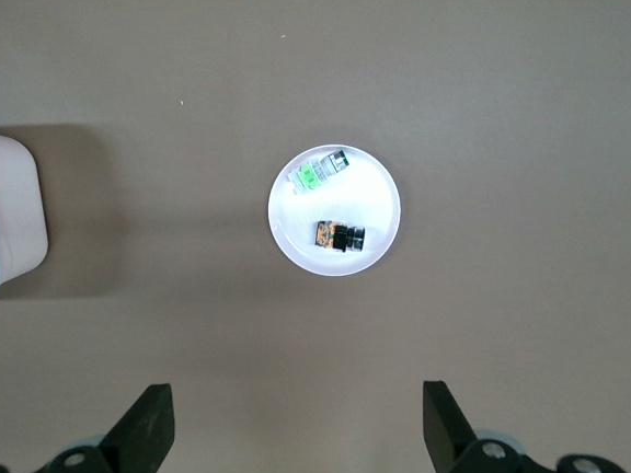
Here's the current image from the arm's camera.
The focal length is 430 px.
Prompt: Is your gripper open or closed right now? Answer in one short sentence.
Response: The gripper is open.

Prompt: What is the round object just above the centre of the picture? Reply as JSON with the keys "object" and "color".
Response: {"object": "plate", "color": "white"}

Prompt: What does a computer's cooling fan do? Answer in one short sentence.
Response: It moves air to carry heat away from the computer's parts.

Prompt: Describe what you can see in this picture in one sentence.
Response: A round white plate holding two small components, one green and silver and one orange and black, sits on a plain greyish-brown surface, with part of a white object at the left edge and two dark gripper fingers at the bottom.

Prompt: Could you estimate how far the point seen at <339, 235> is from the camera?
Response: Approximately 597 mm.

